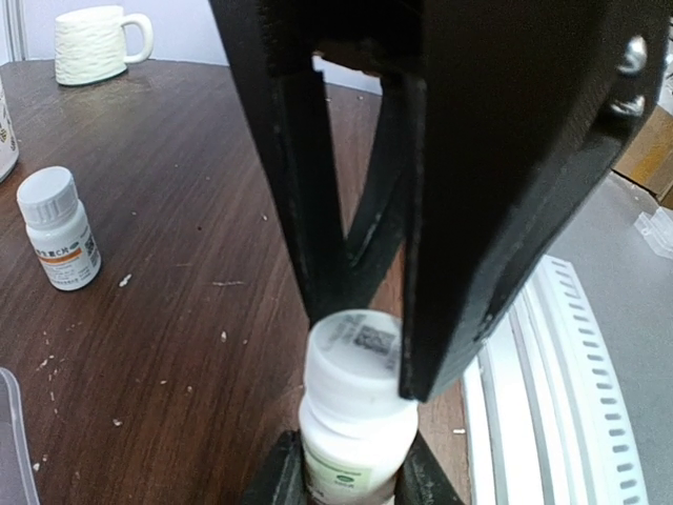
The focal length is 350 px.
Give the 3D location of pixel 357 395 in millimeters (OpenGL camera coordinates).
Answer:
(2, -24, -62)

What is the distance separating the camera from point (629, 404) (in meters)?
0.175

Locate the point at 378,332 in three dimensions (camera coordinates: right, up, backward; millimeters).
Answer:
(7, -14, -72)

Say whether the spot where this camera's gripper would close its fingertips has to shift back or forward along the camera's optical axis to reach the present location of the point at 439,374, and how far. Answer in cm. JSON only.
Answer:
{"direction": "back", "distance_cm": 4.0}

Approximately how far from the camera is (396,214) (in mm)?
84

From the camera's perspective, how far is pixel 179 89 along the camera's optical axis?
0.332 metres

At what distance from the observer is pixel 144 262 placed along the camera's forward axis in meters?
0.174

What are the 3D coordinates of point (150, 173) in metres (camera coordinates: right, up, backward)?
(-0.142, 0.066, -0.226)

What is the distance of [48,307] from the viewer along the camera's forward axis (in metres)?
0.138

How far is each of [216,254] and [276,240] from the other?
0.037 m

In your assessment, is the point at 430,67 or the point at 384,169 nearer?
the point at 430,67

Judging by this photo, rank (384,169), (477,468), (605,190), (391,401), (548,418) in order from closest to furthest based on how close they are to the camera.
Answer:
(391,401), (384,169), (477,468), (548,418), (605,190)

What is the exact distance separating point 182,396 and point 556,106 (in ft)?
0.512

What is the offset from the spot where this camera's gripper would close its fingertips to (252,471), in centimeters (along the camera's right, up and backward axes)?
(-3.8, -2.9, -2.6)

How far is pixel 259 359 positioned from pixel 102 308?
0.280 feet

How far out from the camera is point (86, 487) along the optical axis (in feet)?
0.306

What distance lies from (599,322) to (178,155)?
13.89 inches

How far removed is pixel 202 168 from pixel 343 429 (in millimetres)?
230

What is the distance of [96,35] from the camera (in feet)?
0.914

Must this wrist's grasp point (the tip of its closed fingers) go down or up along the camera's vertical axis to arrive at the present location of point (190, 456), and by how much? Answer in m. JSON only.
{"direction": "down", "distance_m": 0.023}

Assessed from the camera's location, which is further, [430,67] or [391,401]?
[391,401]

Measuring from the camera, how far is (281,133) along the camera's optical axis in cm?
5.5

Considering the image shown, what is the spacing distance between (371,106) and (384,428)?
0.396 meters

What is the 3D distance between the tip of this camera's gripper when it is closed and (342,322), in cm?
4.5

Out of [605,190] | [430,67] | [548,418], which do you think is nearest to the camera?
[430,67]

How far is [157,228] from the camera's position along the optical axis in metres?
0.192

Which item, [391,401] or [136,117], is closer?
[391,401]
